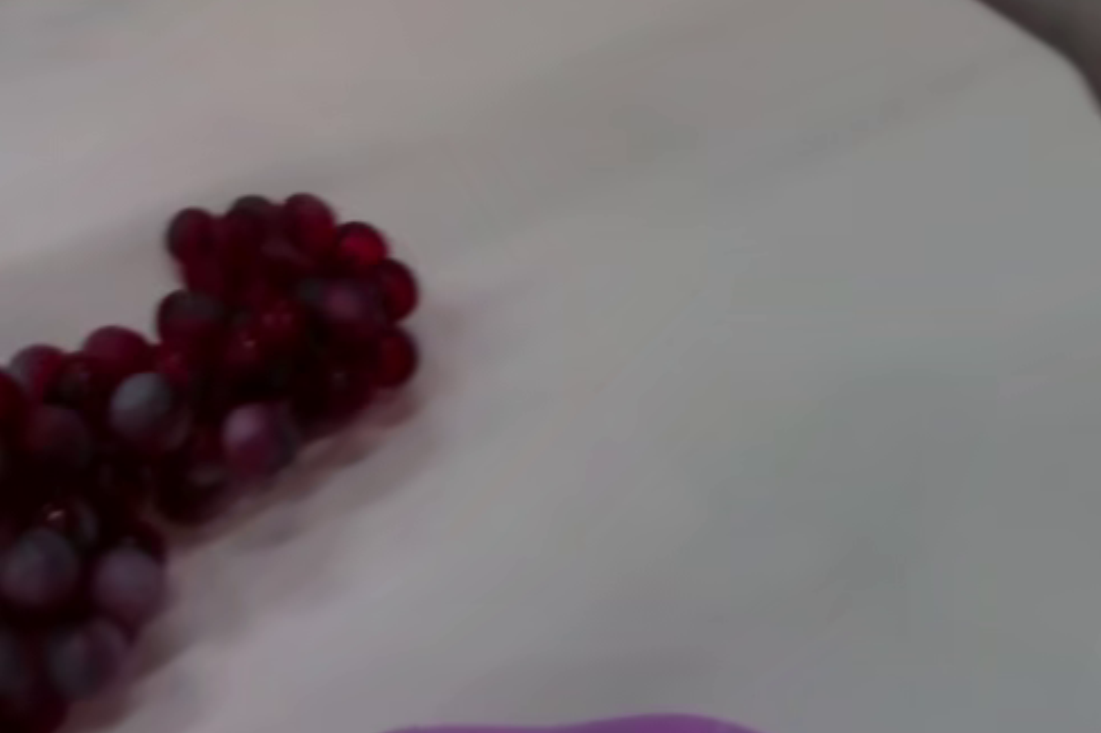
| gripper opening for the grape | 1.9cm |
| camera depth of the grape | 33.6cm |
